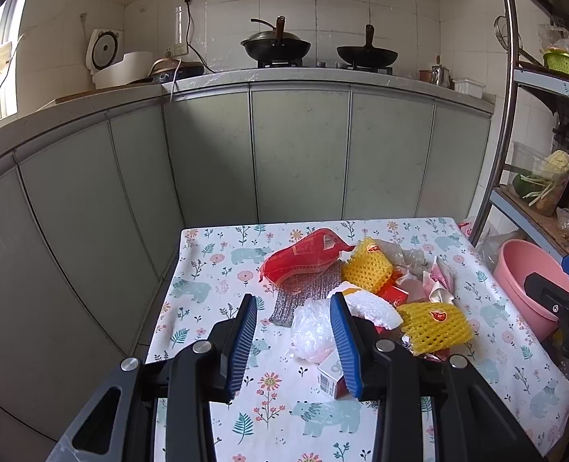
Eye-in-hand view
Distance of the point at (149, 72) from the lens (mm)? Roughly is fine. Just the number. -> 883
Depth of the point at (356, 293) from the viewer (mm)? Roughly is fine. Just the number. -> 258
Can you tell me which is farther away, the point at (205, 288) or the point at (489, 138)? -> point at (489, 138)
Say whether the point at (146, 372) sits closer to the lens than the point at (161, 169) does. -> yes
